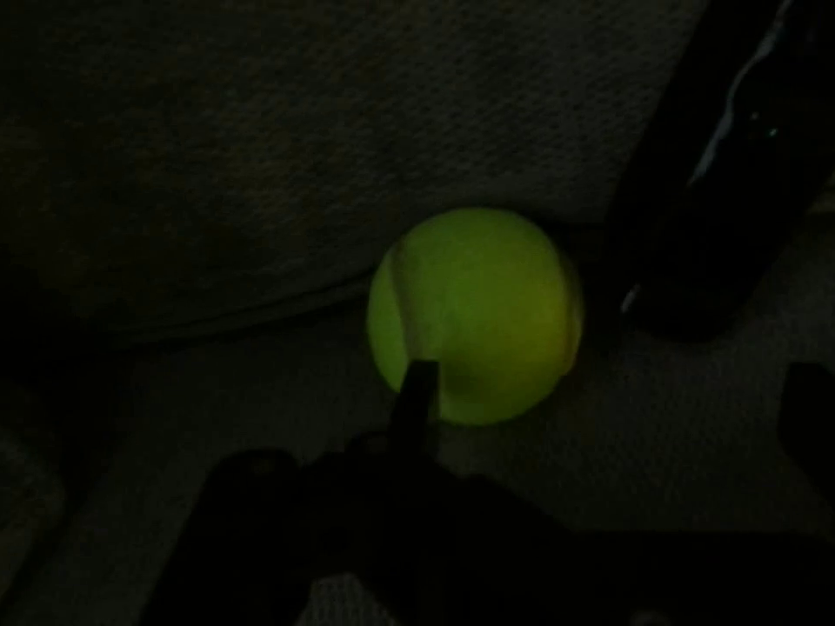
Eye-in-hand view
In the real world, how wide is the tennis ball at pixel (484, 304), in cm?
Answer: 5.8 centimetres.
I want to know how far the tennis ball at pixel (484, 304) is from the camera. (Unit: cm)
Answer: 16.1 centimetres.
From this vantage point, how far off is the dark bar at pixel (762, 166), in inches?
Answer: 6.1 inches.
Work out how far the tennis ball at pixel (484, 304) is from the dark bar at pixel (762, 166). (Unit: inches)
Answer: 3.0 inches.
